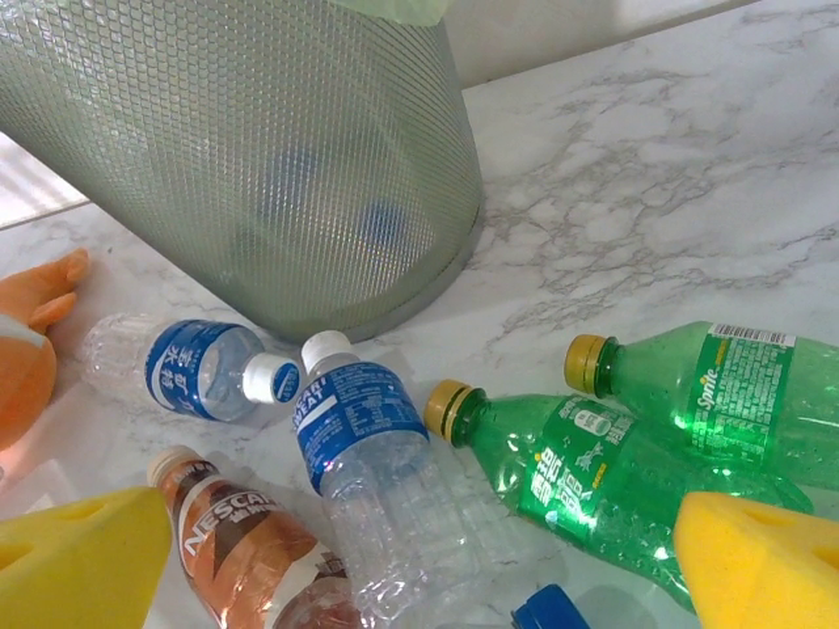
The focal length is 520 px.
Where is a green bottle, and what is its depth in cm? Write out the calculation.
Position in the image: (590, 472)
Edges: (581, 548), (634, 421)
Span in pixels = √((634 − 581)² + (548 − 421)²) = 138 px
True span ≈ 5.6 cm
Distance from the camera = focal length × true span ÷ span in pixels = 520 × 5.6 ÷ 138 = 21.1 cm
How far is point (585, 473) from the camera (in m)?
0.200
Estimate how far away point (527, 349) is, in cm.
30.7
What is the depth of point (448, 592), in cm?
21.1
